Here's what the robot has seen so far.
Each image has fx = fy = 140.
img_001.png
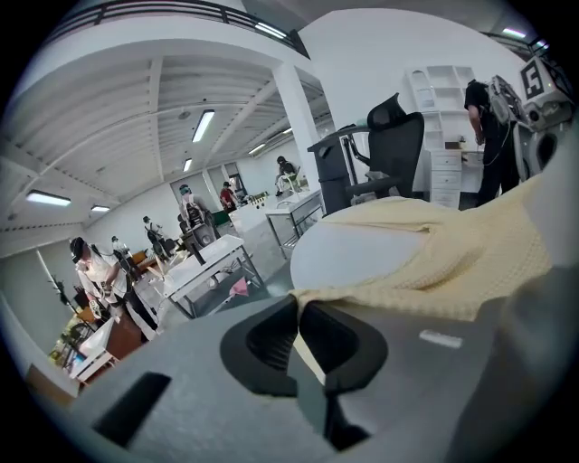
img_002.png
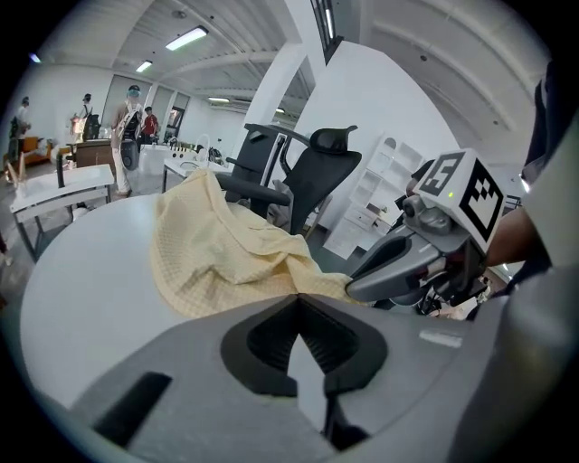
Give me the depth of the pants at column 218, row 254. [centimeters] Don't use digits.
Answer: nineteen centimetres
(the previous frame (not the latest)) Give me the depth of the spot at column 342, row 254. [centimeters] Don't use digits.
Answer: twenty-eight centimetres
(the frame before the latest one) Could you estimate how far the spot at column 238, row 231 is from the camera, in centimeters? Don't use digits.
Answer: three hundred eighty-four centimetres
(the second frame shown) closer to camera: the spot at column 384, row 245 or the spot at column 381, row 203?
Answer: the spot at column 384, row 245
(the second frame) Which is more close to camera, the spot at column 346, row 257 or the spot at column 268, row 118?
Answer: the spot at column 268, row 118
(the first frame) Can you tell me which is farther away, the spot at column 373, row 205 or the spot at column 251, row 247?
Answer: the spot at column 251, row 247
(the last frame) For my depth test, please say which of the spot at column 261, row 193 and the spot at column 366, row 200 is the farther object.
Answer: the spot at column 366, row 200
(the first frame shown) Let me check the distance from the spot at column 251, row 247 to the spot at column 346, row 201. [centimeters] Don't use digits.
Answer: two hundred thirteen centimetres
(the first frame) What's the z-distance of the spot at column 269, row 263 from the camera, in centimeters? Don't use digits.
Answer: one hundred ninety-seven centimetres
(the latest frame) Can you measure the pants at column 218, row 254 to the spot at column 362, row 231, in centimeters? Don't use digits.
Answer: one hundred seventy-seven centimetres
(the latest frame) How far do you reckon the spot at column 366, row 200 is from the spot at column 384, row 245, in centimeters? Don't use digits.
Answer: one hundred ninety-six centimetres
